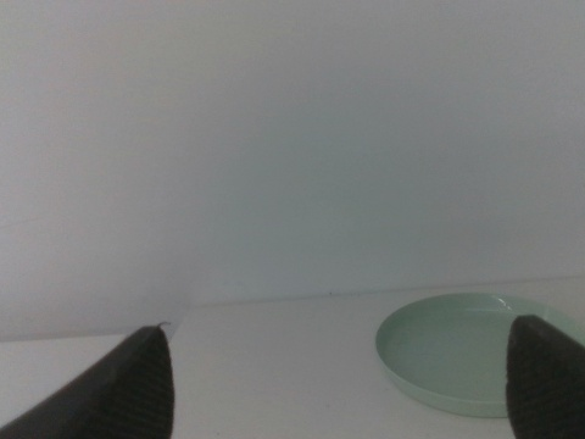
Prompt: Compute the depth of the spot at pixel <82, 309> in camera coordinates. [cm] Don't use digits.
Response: sixty-nine centimetres

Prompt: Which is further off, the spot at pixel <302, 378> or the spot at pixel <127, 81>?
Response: the spot at pixel <127, 81>

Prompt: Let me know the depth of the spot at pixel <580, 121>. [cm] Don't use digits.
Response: fifty-eight centimetres

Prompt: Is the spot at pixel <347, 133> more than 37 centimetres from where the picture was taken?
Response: yep

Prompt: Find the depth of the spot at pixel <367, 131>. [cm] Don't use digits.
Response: fifty-nine centimetres

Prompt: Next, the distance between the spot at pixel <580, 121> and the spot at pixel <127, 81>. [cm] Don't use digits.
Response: forty-eight centimetres

